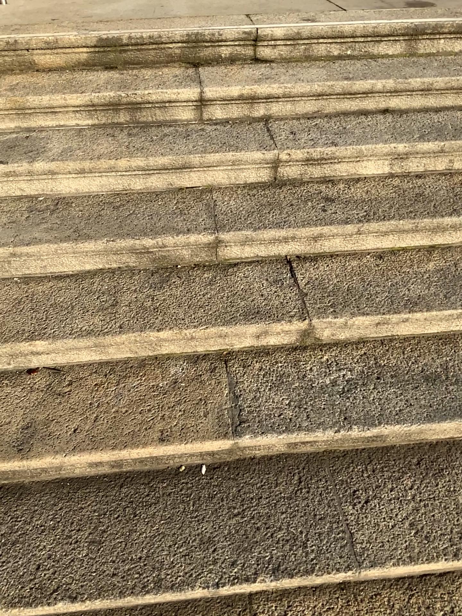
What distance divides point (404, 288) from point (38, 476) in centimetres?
122

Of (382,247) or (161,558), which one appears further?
(382,247)

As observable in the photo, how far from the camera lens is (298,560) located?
4.02 ft

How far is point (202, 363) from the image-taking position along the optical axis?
5.19 ft

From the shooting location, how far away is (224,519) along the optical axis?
4.30ft

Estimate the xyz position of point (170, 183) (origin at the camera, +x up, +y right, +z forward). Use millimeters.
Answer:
(433, -216, 1862)

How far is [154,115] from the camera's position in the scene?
2008 mm

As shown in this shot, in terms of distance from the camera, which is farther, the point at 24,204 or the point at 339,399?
the point at 24,204

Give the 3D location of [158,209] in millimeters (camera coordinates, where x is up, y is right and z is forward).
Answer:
(322, -249, 1785)

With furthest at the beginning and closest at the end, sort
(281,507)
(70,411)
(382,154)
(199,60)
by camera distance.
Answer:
(199,60)
(382,154)
(70,411)
(281,507)

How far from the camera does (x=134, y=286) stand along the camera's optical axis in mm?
1676

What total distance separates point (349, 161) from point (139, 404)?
1.19m

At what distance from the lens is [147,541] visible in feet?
4.16

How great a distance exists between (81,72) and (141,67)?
25 cm

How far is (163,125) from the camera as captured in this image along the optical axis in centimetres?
202

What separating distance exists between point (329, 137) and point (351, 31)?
24.3 inches

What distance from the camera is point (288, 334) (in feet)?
5.08

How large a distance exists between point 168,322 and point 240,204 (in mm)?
538

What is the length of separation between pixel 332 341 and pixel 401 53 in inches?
57.0

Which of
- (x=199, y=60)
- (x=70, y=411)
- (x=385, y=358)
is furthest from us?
(x=199, y=60)

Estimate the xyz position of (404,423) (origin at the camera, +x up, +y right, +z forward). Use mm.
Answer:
(-332, 474, 1386)

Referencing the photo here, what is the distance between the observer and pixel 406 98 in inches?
80.4

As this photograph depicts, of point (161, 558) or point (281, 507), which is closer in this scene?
point (161, 558)
